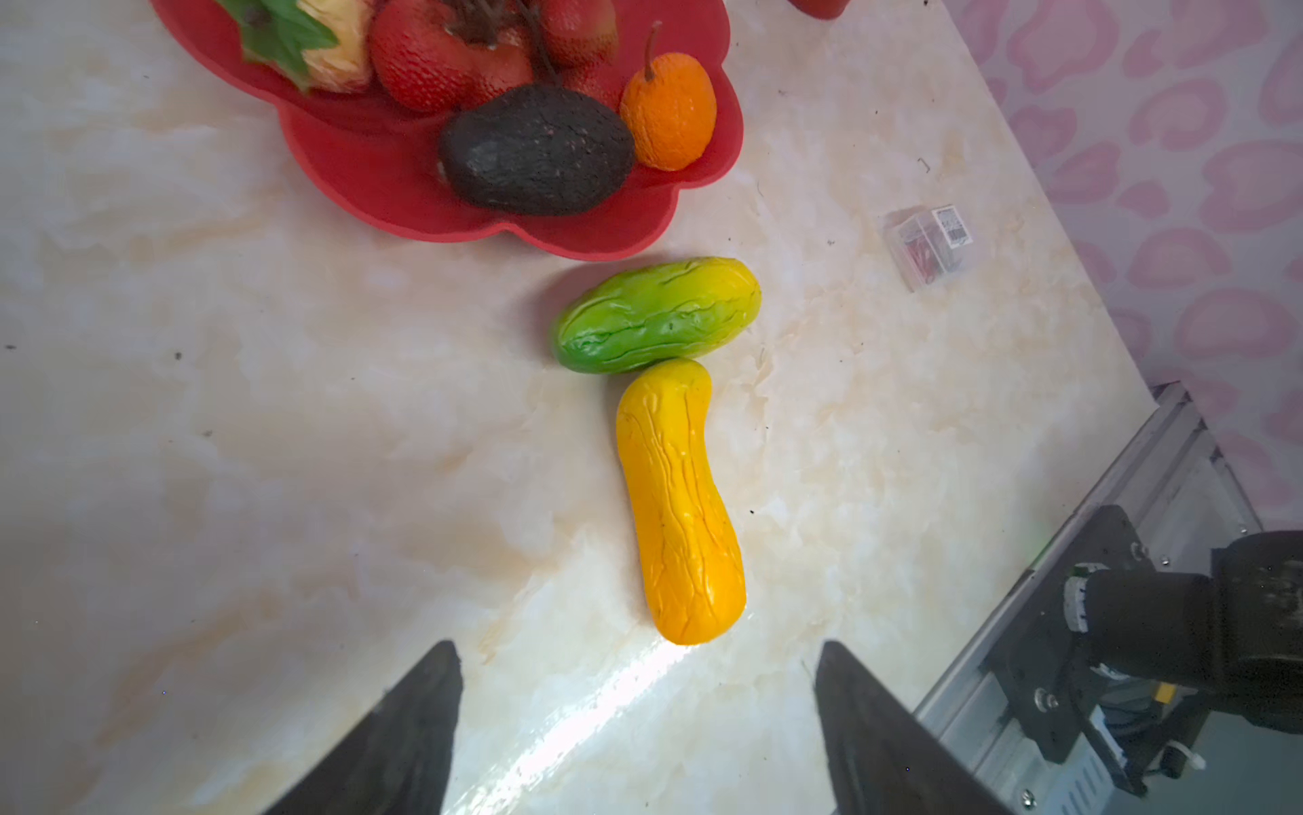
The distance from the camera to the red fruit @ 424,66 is 0.184 m.
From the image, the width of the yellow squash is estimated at 0.041 m.
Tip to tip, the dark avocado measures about 0.088 m.
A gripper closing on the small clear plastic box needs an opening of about 0.060 m.
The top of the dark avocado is 0.054 m above the table.
